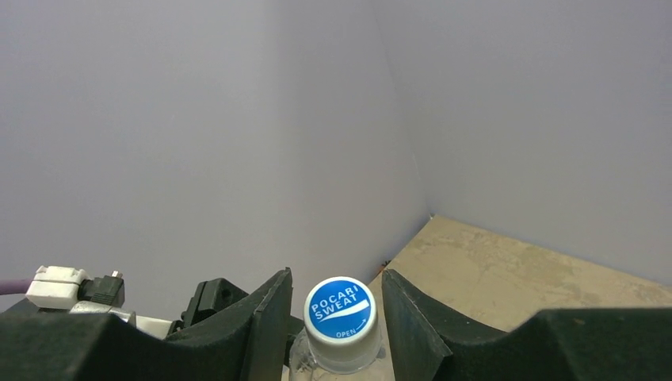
What distance is the surface at (40, 245) from the camera at?

Approx. 48.3 centimeters.

Give me the range from the camera to the surface at (560, 113).

Approx. 58.7 centimeters.

Can you tell how far the surface at (271, 102) is from the camera?

Approx. 64.8 centimeters.

How far does the camera sit from the surface at (419, 111)?

Approx. 81.9 centimeters.

Pick the nearer of the surface at (412, 272) and the surface at (503, 59).

The surface at (503, 59).

For this image, determine the depth of the surface at (9, 217).

Approx. 45.7 centimeters.

how far is the surface at (9, 217) from the surface at (503, 59) in real life

Approx. 79.6 centimeters.

Could you work out the distance between the surface at (412, 272) and the surface at (560, 113)?

Approx. 48.0 centimeters.

